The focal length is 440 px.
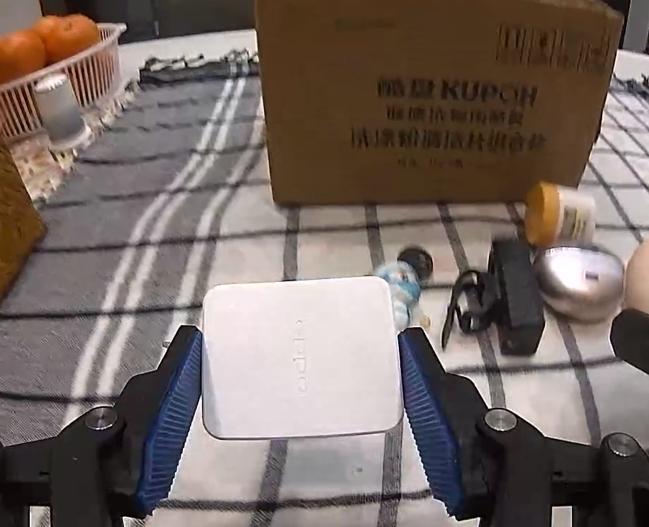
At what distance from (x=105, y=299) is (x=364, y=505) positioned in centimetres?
18.4

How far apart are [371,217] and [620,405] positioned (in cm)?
19.6

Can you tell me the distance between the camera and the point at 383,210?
0.297 meters

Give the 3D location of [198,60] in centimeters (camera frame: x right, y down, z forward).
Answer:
(-17.9, -28.8, 55.4)

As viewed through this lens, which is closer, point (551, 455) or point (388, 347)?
point (551, 455)

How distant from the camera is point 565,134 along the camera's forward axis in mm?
254

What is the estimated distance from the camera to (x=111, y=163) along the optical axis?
0.350 m

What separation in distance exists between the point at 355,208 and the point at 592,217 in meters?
0.161

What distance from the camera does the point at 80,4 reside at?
134.6cm

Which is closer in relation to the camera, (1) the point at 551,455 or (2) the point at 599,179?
(1) the point at 551,455

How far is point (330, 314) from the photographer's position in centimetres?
11.5

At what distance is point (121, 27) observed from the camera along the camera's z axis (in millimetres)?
486

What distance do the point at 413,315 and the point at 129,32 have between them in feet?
5.854

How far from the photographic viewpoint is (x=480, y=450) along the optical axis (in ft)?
0.241

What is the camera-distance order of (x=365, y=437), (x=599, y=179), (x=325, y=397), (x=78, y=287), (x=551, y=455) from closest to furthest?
1. (x=551, y=455)
2. (x=325, y=397)
3. (x=365, y=437)
4. (x=78, y=287)
5. (x=599, y=179)

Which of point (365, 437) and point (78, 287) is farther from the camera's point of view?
point (78, 287)

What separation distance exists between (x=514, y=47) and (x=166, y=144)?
0.987 feet

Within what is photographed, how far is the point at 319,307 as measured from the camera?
0.378 feet

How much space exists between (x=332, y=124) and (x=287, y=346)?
0.177 meters

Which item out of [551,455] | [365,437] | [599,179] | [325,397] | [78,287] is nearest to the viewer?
[551,455]

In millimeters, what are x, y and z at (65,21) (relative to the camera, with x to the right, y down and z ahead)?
(-300, -277, 383)

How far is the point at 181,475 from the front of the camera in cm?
16.7

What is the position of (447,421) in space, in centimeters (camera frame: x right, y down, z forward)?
(2.4, 3.2, 8.0)
